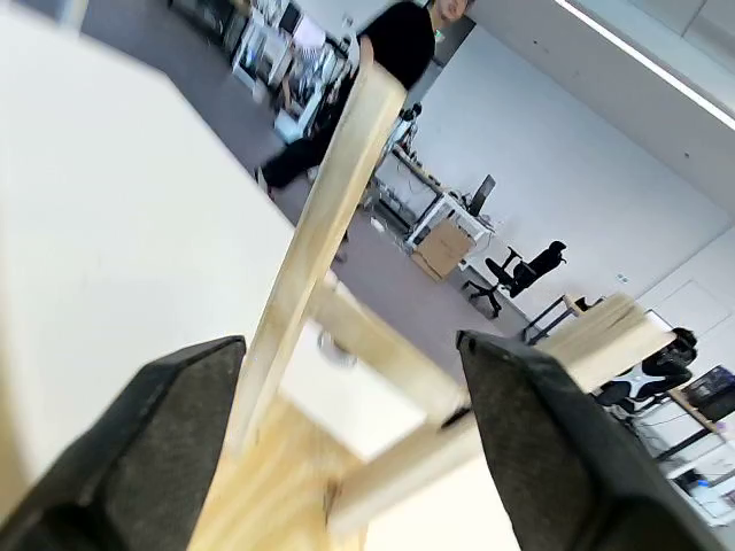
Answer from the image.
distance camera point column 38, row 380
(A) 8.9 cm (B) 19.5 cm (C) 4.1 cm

(B) 19.5 cm

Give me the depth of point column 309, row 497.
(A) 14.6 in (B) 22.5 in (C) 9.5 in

(C) 9.5 in

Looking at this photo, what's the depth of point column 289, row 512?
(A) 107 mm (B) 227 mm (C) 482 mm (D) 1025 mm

(B) 227 mm

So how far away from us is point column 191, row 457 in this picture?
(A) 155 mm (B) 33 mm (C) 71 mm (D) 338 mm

(C) 71 mm

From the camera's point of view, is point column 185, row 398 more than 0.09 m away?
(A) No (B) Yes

(A) No

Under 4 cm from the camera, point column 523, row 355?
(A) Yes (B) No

(B) No

